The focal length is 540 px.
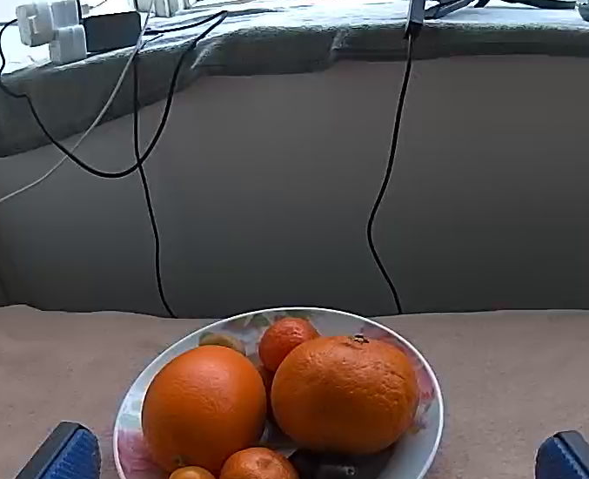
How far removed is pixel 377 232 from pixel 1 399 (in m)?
0.355

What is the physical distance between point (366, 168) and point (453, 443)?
0.268 meters

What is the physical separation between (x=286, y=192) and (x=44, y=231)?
11.59 inches

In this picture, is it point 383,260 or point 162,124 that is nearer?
point 162,124

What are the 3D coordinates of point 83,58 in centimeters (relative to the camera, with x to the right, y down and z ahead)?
(-21.6, -18.7, 49.8)

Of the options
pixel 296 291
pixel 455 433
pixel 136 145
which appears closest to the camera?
pixel 455 433

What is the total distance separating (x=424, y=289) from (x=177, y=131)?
0.281 metres

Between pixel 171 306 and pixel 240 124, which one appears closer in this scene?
pixel 240 124

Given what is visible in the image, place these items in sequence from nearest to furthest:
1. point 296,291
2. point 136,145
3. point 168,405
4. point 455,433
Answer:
1. point 168,405
2. point 455,433
3. point 136,145
4. point 296,291

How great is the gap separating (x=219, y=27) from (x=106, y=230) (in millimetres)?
241

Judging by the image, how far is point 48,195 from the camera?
55.1 centimetres

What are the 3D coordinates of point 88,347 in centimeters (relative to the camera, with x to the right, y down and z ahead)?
(-15.9, 8.0, 38.5)

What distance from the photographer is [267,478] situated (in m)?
0.218

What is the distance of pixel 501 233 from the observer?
476 mm

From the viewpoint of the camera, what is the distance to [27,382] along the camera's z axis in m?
0.355

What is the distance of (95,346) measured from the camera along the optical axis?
15.21 inches

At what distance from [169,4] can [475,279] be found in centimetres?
99.7

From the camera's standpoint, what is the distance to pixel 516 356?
322 millimetres

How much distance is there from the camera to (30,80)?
1.624 feet

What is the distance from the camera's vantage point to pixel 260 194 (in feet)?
1.639

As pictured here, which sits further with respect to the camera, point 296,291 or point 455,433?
point 296,291

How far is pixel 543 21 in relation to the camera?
42.2 centimetres

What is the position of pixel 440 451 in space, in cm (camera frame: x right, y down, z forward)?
(7.9, 11.4, 26.7)
